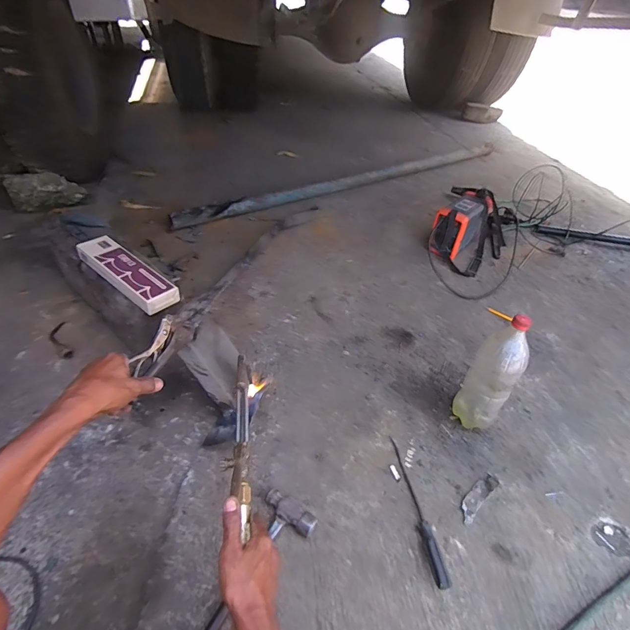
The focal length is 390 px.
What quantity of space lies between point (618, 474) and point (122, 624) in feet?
3.22

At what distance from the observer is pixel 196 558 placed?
2.212ft

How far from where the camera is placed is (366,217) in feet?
5.03

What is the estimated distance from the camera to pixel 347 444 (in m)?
0.83

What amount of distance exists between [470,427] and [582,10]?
2221 mm

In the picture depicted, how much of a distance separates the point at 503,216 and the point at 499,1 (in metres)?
1.27

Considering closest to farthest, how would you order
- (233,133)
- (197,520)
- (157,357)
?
(157,357) → (197,520) → (233,133)

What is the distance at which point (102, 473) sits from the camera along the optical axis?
0.75 metres

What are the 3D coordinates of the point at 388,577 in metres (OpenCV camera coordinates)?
(0.130, 0.465, 0.685)

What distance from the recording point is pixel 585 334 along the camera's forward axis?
109.9cm

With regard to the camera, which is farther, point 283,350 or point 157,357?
point 283,350

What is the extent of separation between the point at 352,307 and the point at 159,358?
2.079 ft

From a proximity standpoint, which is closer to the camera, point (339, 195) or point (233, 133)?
point (339, 195)

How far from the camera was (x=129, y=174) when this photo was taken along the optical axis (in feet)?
5.22

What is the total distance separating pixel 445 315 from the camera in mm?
1123

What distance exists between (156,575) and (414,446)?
548 mm

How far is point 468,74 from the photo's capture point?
2248mm

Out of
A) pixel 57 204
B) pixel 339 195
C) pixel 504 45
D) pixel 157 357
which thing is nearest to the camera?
pixel 157 357

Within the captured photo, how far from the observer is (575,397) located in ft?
3.16

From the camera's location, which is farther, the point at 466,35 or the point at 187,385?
the point at 466,35

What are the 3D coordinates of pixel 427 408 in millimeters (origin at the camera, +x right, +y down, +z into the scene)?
(264, 219, 906)

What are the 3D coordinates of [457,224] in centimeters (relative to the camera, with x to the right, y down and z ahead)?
(46.5, -29.6, 126.2)

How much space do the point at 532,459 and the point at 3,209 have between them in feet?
5.72
